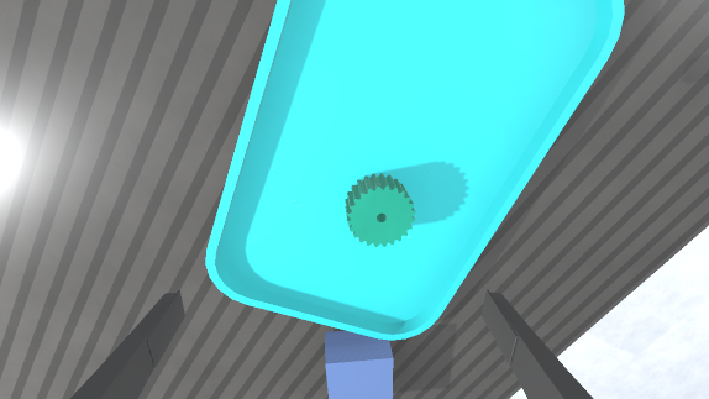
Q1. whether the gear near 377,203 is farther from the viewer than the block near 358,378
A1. no

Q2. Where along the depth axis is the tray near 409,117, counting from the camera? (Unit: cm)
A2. That's 22.9 cm.

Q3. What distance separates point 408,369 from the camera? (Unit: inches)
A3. Its depth is about 12.9 in.

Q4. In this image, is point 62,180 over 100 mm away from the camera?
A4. yes

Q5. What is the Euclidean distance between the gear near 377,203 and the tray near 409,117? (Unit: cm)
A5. That's roughly 5.8 cm.

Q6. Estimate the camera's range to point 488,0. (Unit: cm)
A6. The camera is 20.5 cm from point 488,0.

